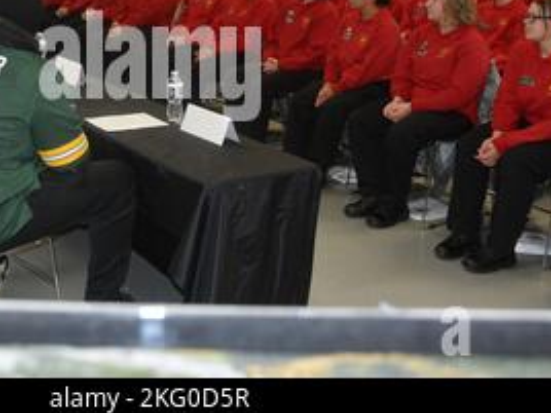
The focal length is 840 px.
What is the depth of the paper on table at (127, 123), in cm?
325.6
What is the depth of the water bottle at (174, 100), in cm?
337.4
